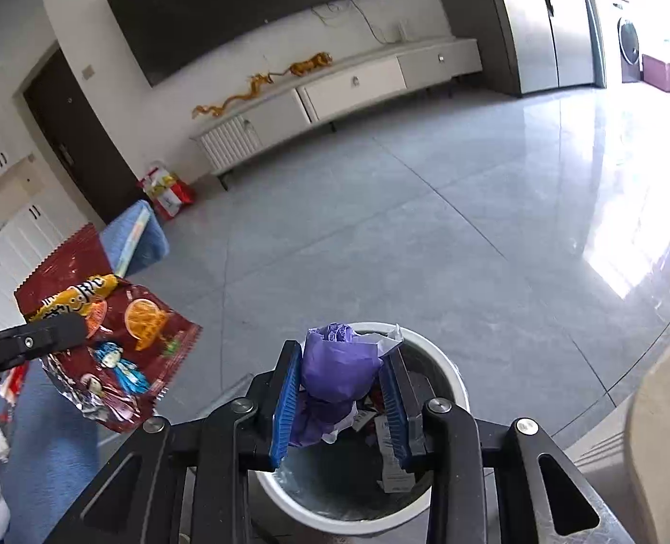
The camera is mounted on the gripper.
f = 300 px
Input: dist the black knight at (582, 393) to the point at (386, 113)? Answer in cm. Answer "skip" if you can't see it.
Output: skip
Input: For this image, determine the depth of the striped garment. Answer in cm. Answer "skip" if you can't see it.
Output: skip
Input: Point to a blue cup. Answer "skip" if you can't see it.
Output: skip
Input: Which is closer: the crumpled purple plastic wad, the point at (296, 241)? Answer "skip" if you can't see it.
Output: The crumpled purple plastic wad
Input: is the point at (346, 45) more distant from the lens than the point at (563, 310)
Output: Yes
